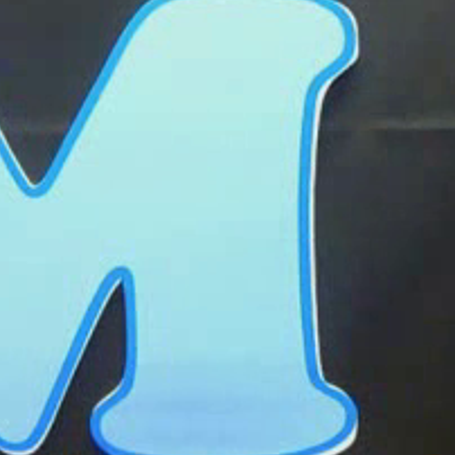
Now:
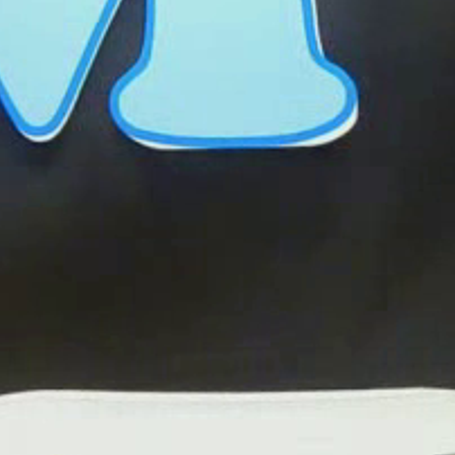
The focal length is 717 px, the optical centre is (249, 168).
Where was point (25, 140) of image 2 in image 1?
[2, 453]
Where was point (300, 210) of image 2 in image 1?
out of view
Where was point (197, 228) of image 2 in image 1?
out of view
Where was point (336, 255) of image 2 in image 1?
out of view
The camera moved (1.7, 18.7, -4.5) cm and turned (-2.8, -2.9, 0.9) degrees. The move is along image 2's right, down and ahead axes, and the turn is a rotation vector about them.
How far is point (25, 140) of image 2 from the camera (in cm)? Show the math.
Same point in image 1: (2, 453)
Lens distortion: too large to triangulate
Depth by eye ≈ 43.1 cm
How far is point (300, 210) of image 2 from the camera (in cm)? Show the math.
Same point in image 1: out of view, so can't triangulate
Depth by eye ≈ 46.4 cm
